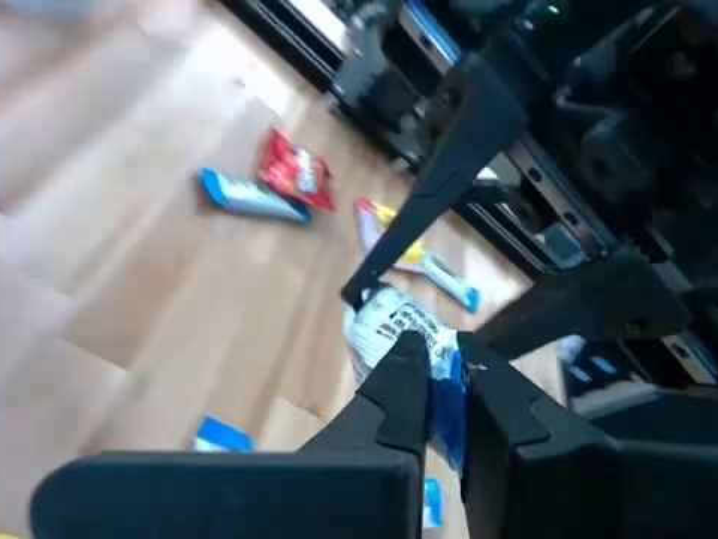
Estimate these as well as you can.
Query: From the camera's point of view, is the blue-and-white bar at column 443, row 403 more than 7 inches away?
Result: no
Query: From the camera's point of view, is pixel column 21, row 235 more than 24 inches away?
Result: no
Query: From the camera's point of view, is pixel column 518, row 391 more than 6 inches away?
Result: no
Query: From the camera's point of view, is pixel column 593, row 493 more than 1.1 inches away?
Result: yes
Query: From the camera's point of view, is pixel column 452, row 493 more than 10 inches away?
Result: yes
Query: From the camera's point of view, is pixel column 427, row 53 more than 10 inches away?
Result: no
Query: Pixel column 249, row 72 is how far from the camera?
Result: 18.5 inches
